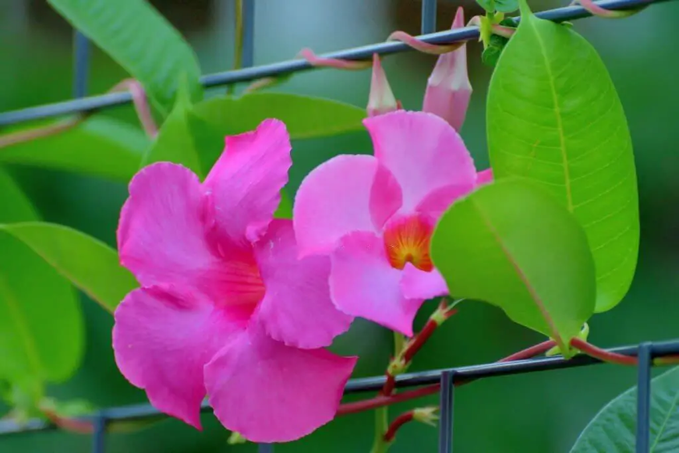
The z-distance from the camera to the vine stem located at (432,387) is 0.435m.
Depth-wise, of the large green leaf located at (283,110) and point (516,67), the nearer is point (516,67).
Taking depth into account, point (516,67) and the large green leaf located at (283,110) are 0.108m apart.
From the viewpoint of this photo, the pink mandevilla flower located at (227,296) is 0.429m away.
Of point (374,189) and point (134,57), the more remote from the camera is point (134,57).
